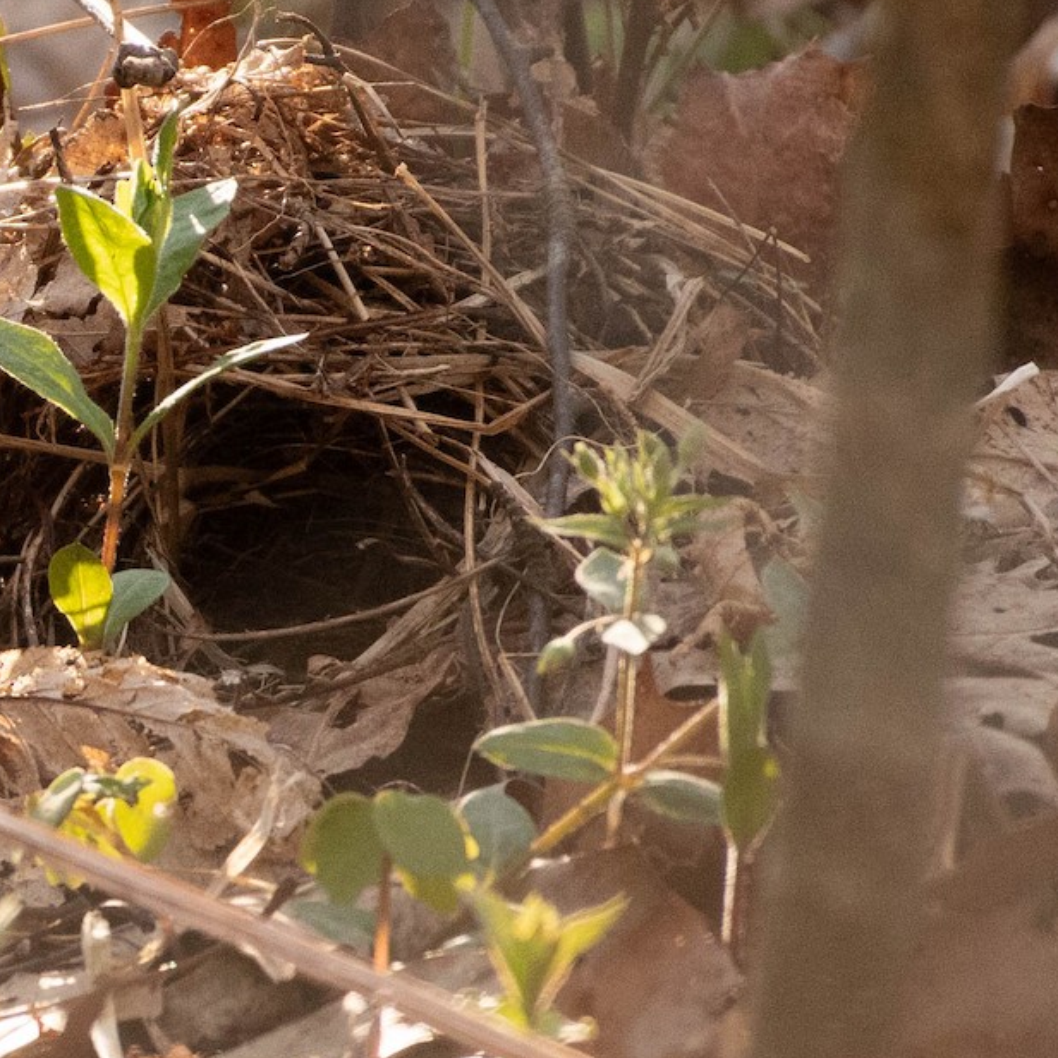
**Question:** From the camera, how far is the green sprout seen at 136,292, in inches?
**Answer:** Depth: 19.5 inches.

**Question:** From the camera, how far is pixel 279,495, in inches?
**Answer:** Depth: 23.0 inches.

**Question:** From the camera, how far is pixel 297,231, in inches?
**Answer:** Depth: 22.7 inches.

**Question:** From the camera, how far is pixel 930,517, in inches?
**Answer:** Depth: 13.8 inches.

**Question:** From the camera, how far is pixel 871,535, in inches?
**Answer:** Depth: 13.9 inches.

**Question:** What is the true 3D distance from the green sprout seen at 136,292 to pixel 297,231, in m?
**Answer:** They're about 0.089 meters apart.

